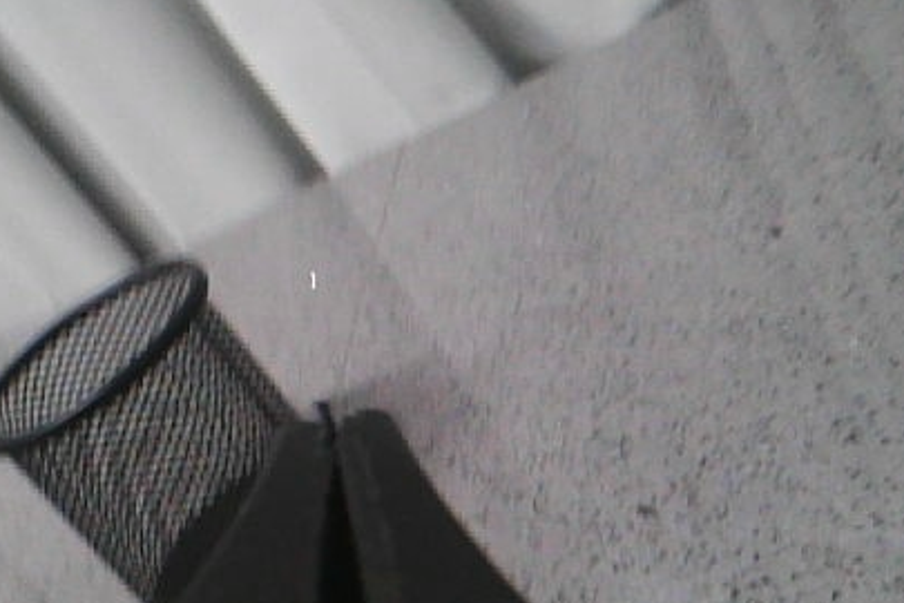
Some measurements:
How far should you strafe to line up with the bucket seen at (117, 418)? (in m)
0.062 m to the left, approximately.
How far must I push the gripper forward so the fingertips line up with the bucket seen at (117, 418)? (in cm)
17.4 cm more.
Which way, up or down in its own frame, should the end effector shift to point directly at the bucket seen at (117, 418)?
The gripper should go down.
